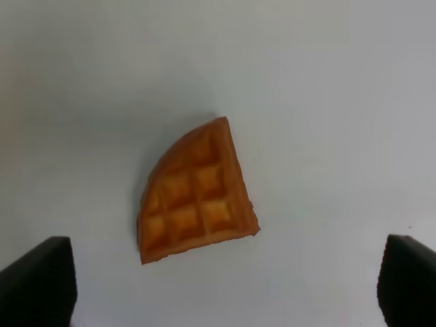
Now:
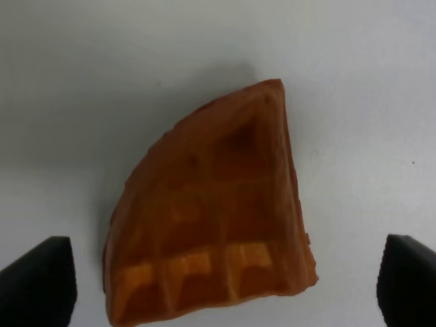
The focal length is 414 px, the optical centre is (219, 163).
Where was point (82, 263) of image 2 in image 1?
[125, 231]
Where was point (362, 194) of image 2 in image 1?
[284, 180]
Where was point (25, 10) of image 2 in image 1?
[96, 92]
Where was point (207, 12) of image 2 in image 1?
[189, 86]
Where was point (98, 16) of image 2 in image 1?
[133, 92]
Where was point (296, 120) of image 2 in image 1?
[241, 139]
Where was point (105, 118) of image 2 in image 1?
[137, 145]
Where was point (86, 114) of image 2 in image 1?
[127, 143]
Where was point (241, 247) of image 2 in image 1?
[210, 204]
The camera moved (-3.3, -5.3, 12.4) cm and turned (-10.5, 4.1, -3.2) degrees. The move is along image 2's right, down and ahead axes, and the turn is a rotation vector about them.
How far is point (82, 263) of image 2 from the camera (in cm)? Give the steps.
Same point in image 1: (125, 231)
Lens distortion: small
Corrected for the turn = (125, 231) rotated by (10.5, -4.1, 3.2) degrees = (93, 149)
Shift in y = 149 - 263 = -114 px
Pixels from centre = 149 - 163 = -14 px
Depth = (focal length * move down - pixels from centre * move ahead) / shift = (414 * (-5.3) - (-14) * 12.4) / (-114) = (-2194.2 - (-173.6)) / (-114) = -2020.6 / (-114) = 17.7 cm
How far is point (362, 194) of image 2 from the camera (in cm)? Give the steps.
Same point in image 1: (284, 180)
Lens distortion: small
Corrected for the turn = (284, 180) rotated by (10.5, -4.1, 3.2) degrees = (255, 107)
Shift in x = 255 - 362 = -107 px
Pixels from centre = 255 - 219 = 36 px
Depth = (focal length * move right - pixels from centre * move ahead) / shift = (414 * (-3.3) - 36 * 12.4) / (-107) = (-1366.2 - 446.4) / (-107) = -1812.6 / (-107) = 16.9 cm
